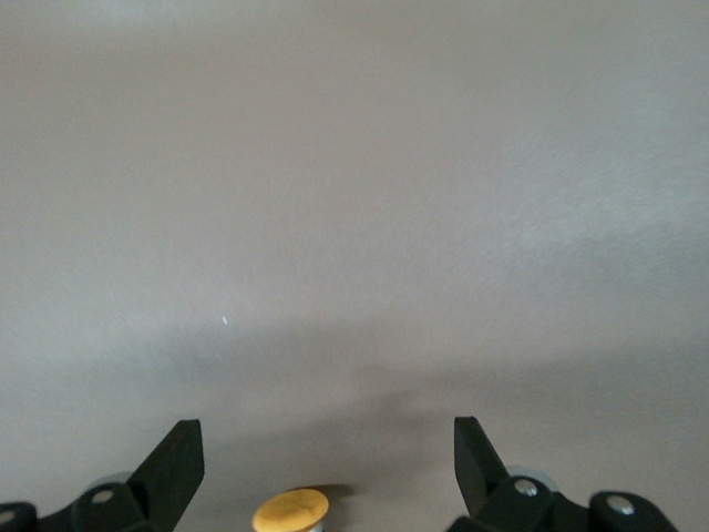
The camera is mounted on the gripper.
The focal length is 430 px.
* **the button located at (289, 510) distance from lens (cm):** 22.4
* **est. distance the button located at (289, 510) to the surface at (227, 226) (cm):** 16.0
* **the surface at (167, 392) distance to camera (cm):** 25.2
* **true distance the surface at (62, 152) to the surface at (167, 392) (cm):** 16.6
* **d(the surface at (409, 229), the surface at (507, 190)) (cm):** 5.8
